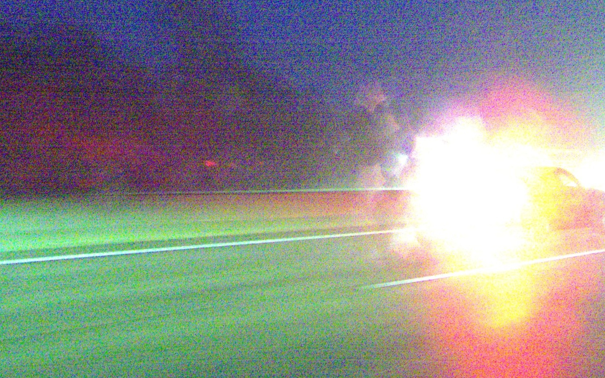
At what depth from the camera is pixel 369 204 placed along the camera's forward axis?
1251 cm

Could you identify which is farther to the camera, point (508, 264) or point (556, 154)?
point (556, 154)

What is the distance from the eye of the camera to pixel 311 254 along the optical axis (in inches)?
299

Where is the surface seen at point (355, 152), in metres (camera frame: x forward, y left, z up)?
(48.52, -5.92, 3.87)

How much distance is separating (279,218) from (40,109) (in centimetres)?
3026

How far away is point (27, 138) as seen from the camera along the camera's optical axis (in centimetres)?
3340

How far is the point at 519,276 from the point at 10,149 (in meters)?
36.5

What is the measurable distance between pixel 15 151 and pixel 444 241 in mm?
34715

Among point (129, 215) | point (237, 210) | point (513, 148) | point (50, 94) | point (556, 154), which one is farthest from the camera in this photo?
point (556, 154)

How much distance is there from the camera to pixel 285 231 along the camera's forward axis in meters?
9.99

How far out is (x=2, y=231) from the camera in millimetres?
8207

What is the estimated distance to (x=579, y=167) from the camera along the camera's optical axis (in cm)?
4204

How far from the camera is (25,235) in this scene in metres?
8.29

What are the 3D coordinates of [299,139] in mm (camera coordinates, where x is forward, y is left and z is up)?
(45322, 314, 4939)

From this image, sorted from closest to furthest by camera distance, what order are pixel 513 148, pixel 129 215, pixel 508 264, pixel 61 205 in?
pixel 508 264 < pixel 61 205 < pixel 129 215 < pixel 513 148

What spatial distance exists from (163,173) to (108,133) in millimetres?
5557

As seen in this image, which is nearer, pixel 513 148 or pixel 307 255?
pixel 307 255

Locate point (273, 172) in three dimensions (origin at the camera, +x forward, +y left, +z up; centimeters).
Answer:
(4386, 296, 157)

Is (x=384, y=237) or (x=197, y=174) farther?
(x=197, y=174)

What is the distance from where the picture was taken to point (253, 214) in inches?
421

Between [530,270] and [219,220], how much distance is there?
21.3ft

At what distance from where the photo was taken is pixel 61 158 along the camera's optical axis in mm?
35589

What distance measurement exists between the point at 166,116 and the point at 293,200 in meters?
31.5
